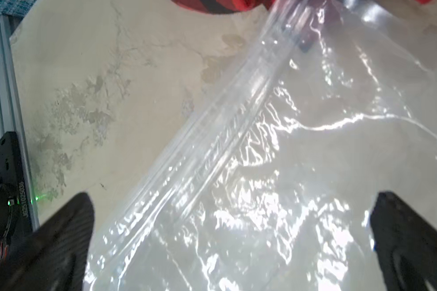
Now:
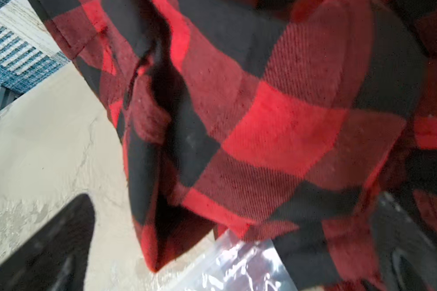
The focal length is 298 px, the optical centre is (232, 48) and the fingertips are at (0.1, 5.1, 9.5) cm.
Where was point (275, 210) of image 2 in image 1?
out of view
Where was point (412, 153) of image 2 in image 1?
out of view
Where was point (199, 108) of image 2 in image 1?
out of view
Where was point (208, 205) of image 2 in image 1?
out of view
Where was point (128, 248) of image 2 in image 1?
[190, 66]
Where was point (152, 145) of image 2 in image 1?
out of view
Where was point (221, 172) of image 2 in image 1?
out of view
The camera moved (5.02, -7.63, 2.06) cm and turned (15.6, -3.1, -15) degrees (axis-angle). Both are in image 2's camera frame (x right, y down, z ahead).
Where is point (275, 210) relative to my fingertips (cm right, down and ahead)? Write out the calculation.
In image 1: out of view, so can't triangulate
Estimated depth ≈ 13.4 cm
Right of the camera ≈ 2.0 cm
Down from the camera ≈ 6.8 cm
Offset = (right, down, depth) - fingertips = (2.0, 6.8, 13.4) - (0.1, 5.1, 9.5) = (1.9, 1.7, 3.9) cm
Between the fingers? no
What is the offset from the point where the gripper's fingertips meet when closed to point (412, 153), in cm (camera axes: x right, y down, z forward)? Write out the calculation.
In image 1: out of view, so can't triangulate
Estimated depth ≈ 15.5 cm
Right of the camera ≈ 9.4 cm
Down from the camera ≈ 5.1 cm
Offset = (right, down, depth) - fingertips = (9.4, 5.1, 15.5) - (0.1, 5.1, 9.5) = (9.3, 0.0, 6.0) cm
Between the fingers? no
